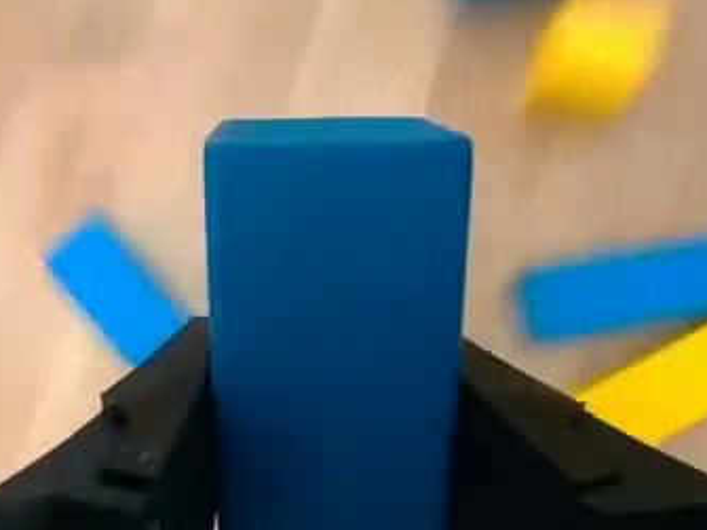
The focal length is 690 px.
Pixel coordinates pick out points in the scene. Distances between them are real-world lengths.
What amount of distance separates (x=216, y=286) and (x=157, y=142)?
0.566 feet

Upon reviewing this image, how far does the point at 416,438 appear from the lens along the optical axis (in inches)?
3.40

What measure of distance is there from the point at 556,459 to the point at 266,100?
19.9cm

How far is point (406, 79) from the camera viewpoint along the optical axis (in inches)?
9.91

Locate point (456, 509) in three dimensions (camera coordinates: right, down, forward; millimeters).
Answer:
(13, 31, 91)

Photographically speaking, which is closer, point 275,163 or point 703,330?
point 275,163

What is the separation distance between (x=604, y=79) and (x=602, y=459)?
187 millimetres

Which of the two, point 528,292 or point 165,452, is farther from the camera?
point 528,292

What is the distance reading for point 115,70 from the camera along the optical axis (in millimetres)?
238

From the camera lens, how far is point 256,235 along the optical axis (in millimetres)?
78

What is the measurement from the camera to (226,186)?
76 mm

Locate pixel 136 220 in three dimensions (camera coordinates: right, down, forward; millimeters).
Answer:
(-77, -16, 232)

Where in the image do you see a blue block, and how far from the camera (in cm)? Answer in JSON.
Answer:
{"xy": [334, 351], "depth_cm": 8.3}

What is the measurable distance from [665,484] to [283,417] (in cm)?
4.1

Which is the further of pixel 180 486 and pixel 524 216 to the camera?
pixel 524 216

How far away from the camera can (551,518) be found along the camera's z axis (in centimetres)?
6.9

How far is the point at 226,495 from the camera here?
0.281 ft

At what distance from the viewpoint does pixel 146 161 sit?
0.235m
